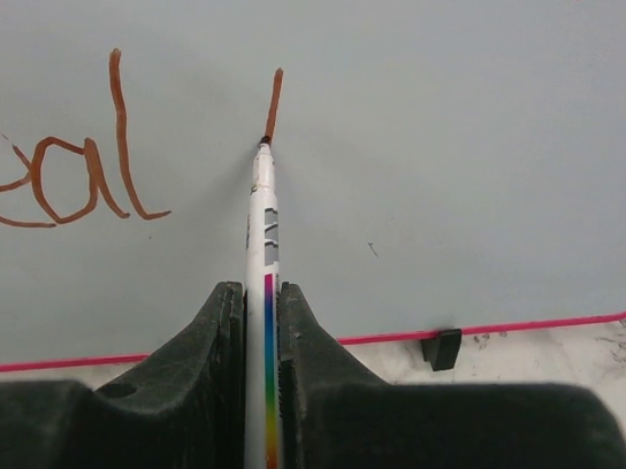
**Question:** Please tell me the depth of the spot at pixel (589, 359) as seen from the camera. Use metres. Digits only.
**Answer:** 0.338

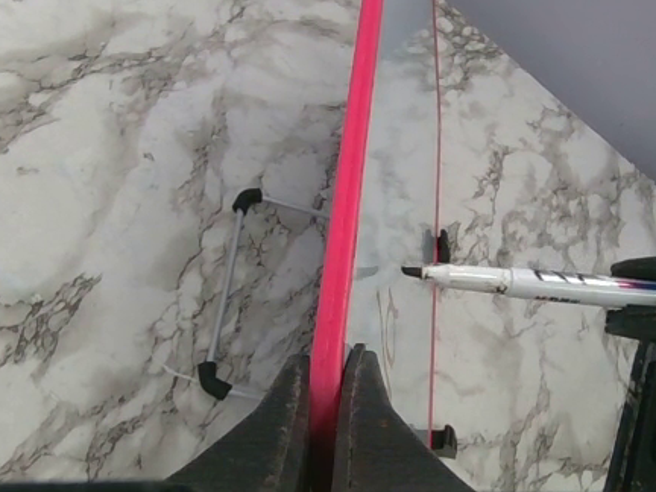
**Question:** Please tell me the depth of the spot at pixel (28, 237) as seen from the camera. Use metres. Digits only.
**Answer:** 0.393

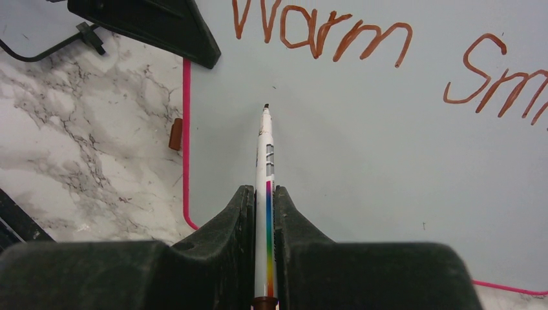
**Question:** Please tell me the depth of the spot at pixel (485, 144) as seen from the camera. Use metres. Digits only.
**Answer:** 0.217

